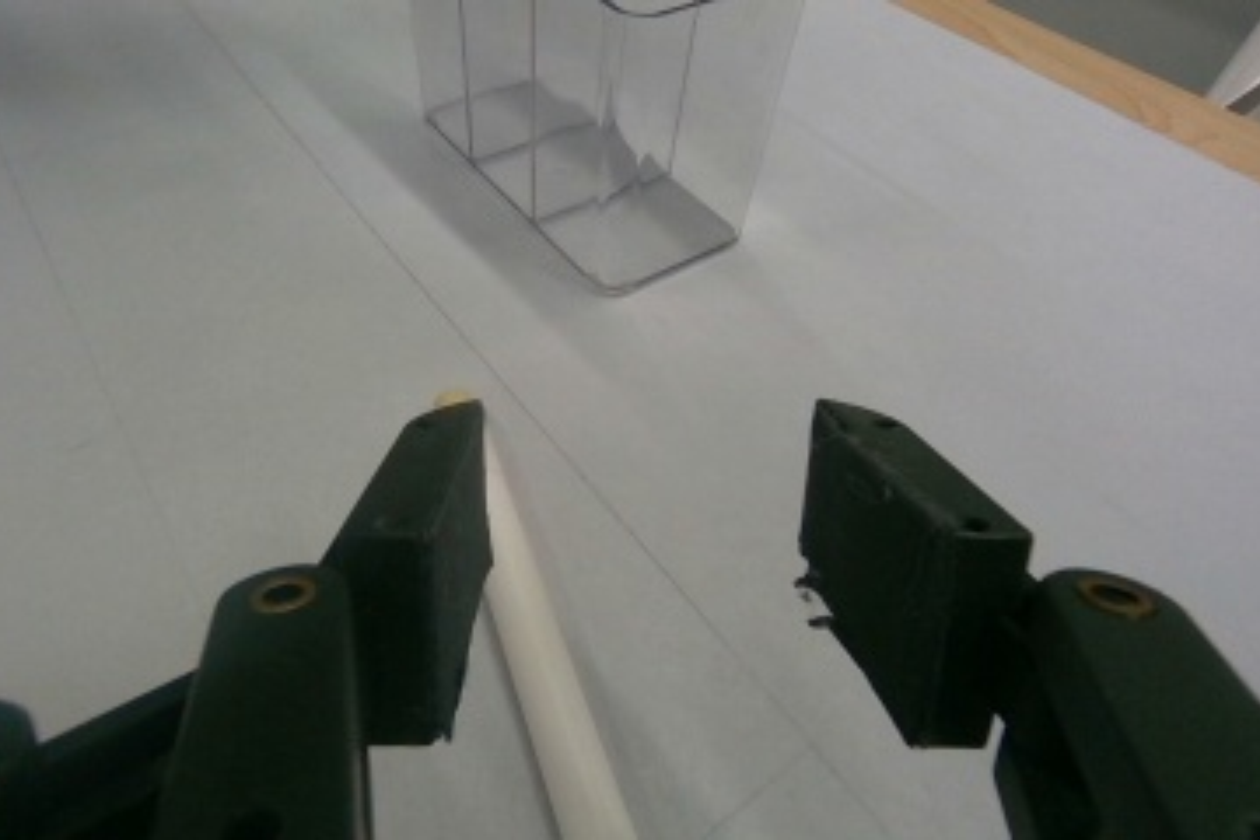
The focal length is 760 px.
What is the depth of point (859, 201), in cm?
27.4
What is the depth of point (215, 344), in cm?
21.9
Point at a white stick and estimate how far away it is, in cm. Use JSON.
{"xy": [589, 806], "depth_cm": 13.9}
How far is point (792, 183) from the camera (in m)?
0.279
